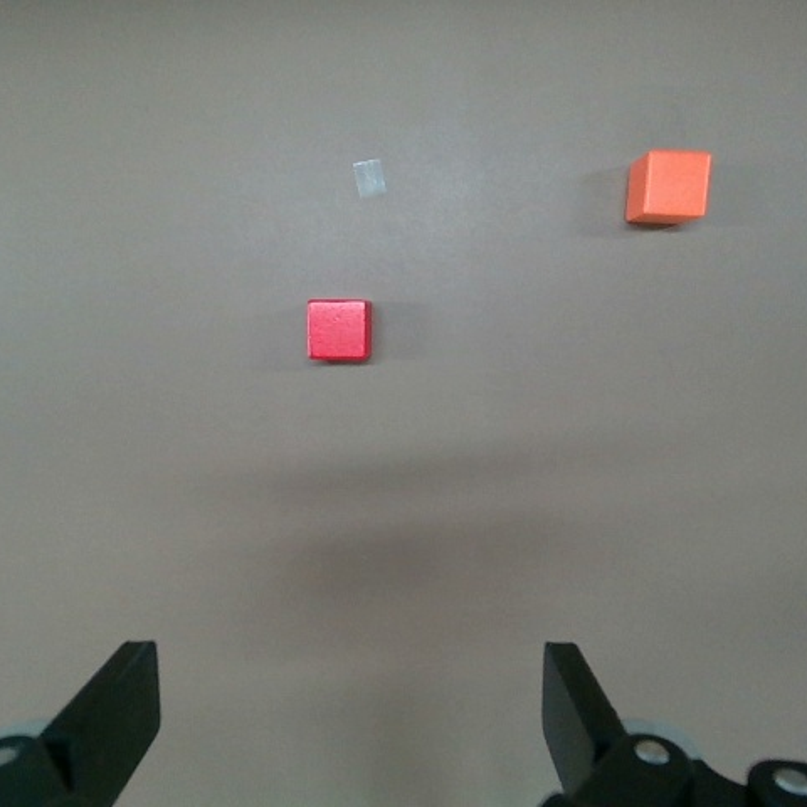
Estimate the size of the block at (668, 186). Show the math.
True size ≈ 5.9 cm
Opposite edges: (629, 184), (706, 189)
Apparent size = √((706 - 629)² + (189 - 184)²) = 77 px
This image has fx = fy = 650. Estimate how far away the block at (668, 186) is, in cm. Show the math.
Depth = focal length · true size / apparent size = 650 · 5.9 / 77 = 49.8 cm
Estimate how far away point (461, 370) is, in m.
0.59
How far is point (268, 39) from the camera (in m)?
0.54
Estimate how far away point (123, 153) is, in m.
0.56
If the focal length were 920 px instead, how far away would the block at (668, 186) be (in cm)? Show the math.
Depth = focal length · true size / apparent size = 920 · 5.9 / 77 = 70.5 cm
